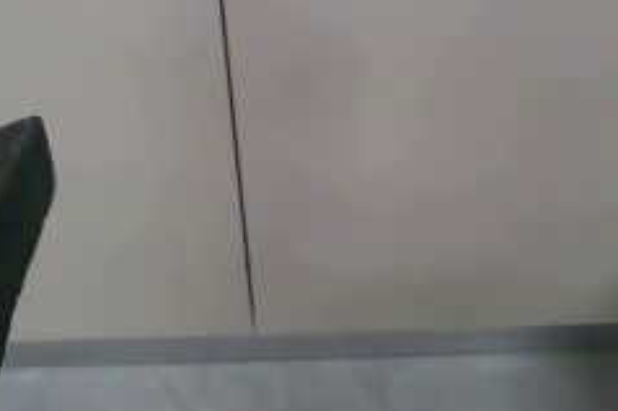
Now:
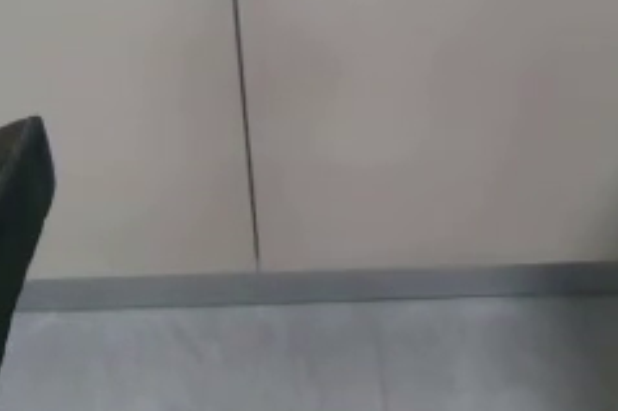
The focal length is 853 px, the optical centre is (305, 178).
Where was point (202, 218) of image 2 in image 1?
[193, 279]
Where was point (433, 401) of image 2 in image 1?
out of view
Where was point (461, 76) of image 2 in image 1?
[476, 134]
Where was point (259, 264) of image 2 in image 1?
[255, 327]
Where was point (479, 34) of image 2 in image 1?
[496, 91]
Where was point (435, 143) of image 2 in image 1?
[446, 203]
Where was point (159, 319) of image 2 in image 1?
[148, 375]
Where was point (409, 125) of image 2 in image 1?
[418, 184]
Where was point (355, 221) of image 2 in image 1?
[358, 281]
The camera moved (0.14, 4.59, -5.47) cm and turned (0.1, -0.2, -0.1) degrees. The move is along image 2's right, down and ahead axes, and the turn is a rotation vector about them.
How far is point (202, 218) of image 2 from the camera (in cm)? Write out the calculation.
Same point in image 1: (193, 279)
Lens distortion: small
Corrected for the turn = (193, 279) rotated by (-0.1, 0.2, 0.1) degrees = (196, 280)
Shift in y = 280 − 218 = 62 px
Pixels from centre = 280 − 178 = 102 px
Depth = (focal length × move down − pixels from centre × move ahead) ÷ shift = (853 × 4.59 − 102 × (-5.47)) ÷ 62 = (3915.27 − (-557.94)) ÷ 62 = 4473.21 ÷ 62 = 72.1 cm
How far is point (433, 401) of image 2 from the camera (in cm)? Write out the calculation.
Same point in image 1: out of view, so can't triangulate
Estimated depth ≈ 78.5 cm
